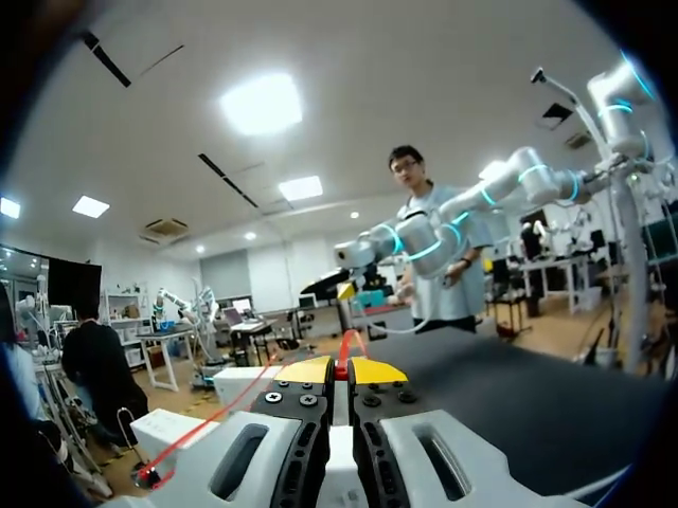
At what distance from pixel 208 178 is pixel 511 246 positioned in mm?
5981

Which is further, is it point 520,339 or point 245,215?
point 245,215

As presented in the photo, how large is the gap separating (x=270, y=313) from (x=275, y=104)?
4.638m

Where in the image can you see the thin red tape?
(344, 341)

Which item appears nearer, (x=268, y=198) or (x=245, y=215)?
(x=268, y=198)

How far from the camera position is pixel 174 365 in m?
2.984

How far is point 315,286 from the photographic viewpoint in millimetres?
627

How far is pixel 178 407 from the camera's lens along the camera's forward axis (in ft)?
4.888

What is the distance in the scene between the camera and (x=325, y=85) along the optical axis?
4.778 ft

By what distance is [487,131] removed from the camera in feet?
7.178

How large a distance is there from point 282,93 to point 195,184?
5.787ft

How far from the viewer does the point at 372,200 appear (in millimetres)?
4079

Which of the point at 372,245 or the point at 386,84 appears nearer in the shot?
the point at 372,245

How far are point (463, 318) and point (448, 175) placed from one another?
11.677 feet

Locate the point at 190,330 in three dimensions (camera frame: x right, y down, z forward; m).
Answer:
(-2.050, 0.925, 2.384)

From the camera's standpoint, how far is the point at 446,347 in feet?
1.961

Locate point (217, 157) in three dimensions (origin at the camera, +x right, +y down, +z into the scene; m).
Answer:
(-1.403, -1.163, 2.017)

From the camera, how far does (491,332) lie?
2051mm
